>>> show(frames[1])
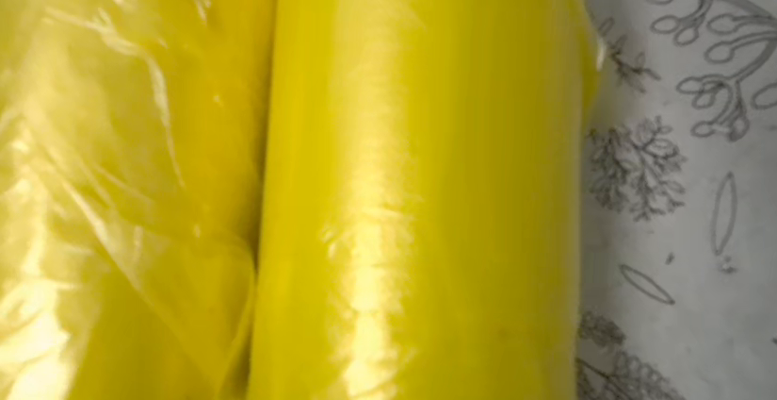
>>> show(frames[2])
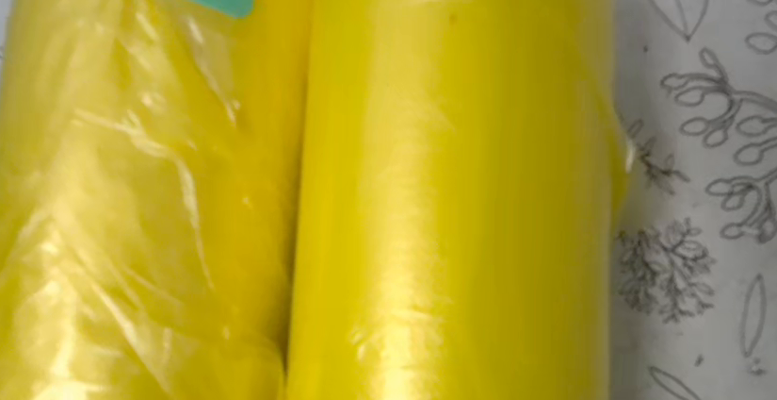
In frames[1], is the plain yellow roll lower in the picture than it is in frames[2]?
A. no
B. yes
A
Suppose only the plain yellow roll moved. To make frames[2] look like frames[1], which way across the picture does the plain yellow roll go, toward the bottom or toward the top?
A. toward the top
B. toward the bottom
A
